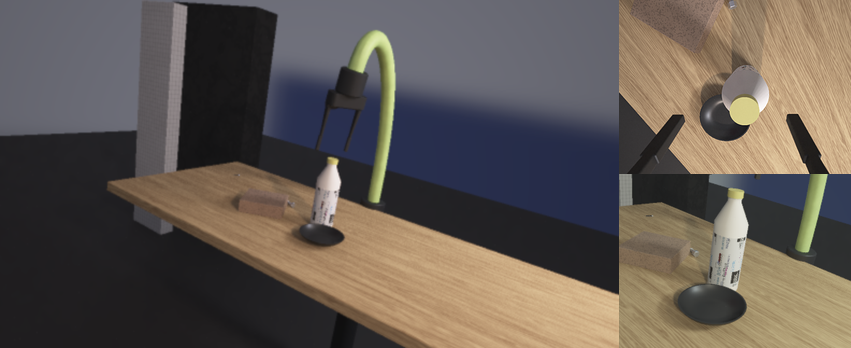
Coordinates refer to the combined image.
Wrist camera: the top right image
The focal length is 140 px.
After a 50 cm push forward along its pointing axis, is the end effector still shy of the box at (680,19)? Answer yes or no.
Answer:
no
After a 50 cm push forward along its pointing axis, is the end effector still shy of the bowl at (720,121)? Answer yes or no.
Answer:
no
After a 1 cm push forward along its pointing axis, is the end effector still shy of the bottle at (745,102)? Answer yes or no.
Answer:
yes
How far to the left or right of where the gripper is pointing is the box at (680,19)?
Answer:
left by 0.115 m
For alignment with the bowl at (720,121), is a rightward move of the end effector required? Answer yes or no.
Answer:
no
